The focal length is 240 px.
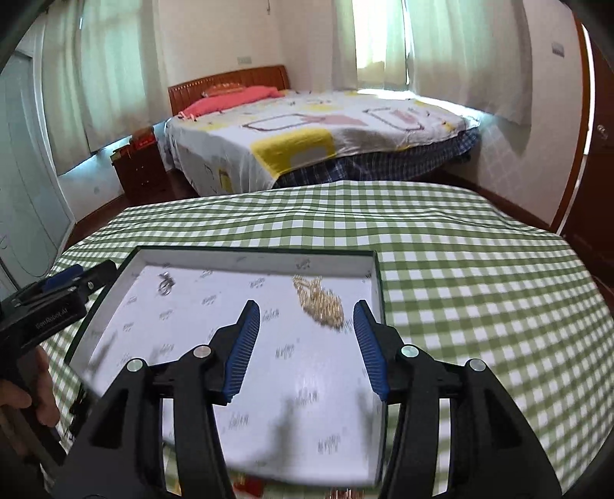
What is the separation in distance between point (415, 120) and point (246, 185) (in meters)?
0.817

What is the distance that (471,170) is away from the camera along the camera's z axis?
50.10 inches

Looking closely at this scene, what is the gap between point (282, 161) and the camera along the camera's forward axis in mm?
516

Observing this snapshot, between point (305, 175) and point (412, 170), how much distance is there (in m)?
0.530

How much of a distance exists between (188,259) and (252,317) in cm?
21.7

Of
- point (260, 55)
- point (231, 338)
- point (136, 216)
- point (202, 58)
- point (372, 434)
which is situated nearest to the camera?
point (231, 338)

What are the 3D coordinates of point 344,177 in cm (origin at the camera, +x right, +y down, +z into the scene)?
(10.1, -18.9, 61.8)

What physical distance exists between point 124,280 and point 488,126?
1782mm

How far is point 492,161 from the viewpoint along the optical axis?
110.5cm

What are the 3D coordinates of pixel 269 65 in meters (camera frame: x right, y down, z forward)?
(-0.443, -2.136, 2.139)

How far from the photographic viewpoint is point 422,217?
1.087 ft

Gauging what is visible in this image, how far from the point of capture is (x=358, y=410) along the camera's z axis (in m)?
0.149

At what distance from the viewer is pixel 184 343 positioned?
204 mm

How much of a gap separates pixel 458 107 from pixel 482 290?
4.984 feet

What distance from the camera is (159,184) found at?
5.875 ft

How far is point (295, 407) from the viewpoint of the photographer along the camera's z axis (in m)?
0.156

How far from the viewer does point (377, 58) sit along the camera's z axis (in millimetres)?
1281

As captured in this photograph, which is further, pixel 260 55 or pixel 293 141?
pixel 260 55

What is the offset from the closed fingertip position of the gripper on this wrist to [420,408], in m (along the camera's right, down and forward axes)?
(0.030, 0.008, -0.080)

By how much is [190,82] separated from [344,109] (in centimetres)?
191.3

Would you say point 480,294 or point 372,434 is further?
point 480,294

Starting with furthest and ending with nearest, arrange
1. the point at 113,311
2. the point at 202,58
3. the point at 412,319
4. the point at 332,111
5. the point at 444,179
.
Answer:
the point at 202,58 > the point at 444,179 > the point at 332,111 > the point at 113,311 > the point at 412,319

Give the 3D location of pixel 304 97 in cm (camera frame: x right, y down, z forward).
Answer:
(-1.9, -112.4, 151.6)

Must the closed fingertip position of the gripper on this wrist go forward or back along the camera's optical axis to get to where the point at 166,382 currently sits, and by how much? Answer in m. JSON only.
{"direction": "back", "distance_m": 0.069}

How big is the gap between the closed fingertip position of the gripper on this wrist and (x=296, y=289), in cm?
12.2

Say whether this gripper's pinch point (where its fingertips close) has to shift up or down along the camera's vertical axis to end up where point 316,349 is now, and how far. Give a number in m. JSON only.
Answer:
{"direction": "down", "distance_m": 0.053}

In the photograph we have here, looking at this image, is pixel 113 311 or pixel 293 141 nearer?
pixel 113 311
